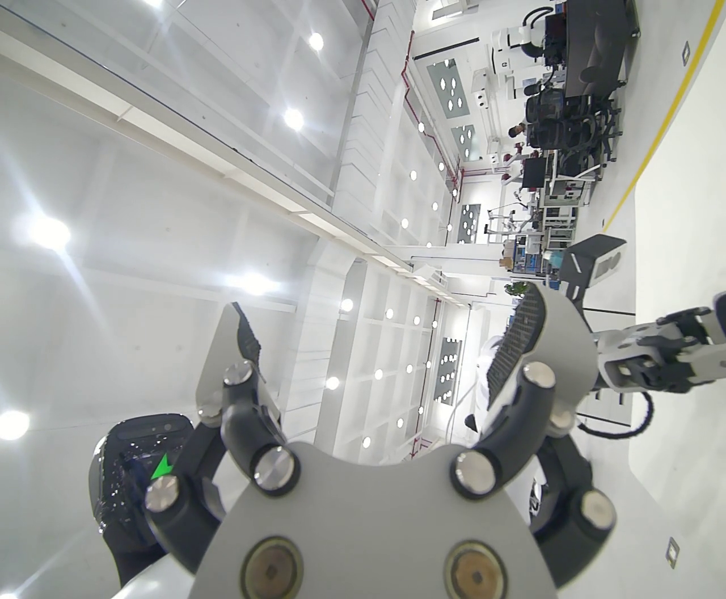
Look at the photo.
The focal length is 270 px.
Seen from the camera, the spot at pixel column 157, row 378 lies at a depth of 115.0 in.
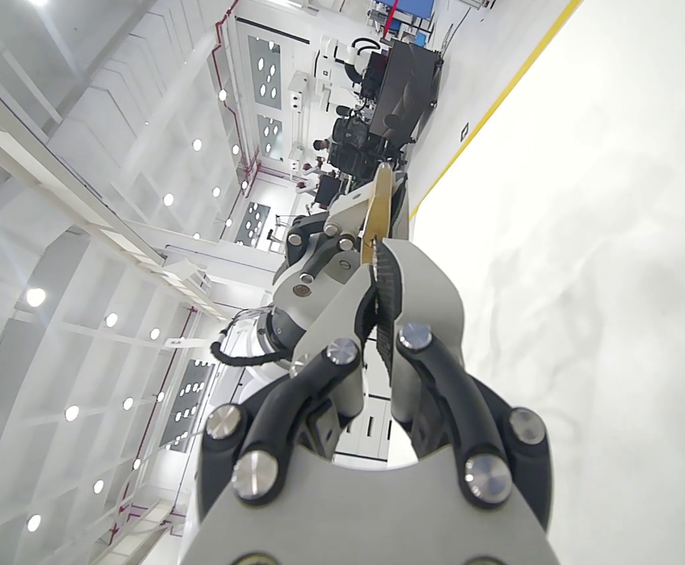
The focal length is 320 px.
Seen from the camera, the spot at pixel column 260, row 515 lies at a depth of 2.6 in.
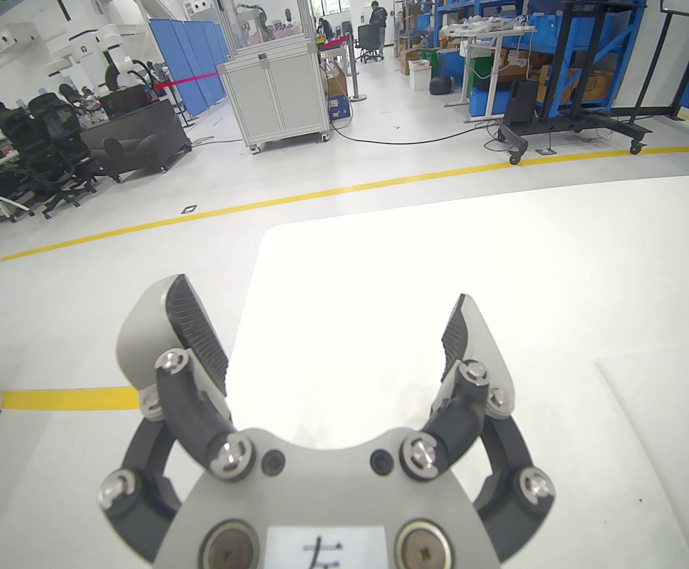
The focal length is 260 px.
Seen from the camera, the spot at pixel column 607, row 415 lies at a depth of 7.9 in.
